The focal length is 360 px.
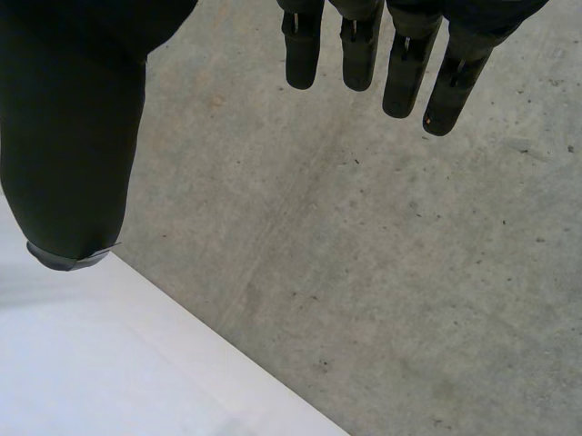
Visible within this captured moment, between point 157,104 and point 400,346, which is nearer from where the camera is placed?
point 400,346

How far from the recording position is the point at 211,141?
2.491 ft

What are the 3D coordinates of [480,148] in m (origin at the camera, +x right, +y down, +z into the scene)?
(0.326, -0.112, 0.601)

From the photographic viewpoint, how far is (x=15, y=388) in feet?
1.170

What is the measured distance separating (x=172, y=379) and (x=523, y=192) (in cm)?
61.0

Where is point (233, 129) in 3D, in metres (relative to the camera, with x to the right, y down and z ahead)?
(-0.113, -0.178, 0.746)

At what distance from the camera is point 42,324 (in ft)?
1.515

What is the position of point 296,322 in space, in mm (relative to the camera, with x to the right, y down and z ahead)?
(15, 201, 668)

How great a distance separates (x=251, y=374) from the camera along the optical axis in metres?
0.630

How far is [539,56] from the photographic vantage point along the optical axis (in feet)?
1.927

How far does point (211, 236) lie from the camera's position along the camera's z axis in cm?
73.7

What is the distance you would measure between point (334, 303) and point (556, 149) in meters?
0.445

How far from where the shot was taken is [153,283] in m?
0.766

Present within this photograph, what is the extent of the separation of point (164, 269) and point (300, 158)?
14.65 inches

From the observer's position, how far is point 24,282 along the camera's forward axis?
0.526m

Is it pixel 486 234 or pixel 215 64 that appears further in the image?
pixel 215 64

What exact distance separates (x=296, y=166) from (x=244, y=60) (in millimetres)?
263

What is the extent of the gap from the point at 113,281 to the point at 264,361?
32.6cm

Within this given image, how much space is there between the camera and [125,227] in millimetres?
804

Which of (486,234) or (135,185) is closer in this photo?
(486,234)

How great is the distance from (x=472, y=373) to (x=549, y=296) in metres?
0.171
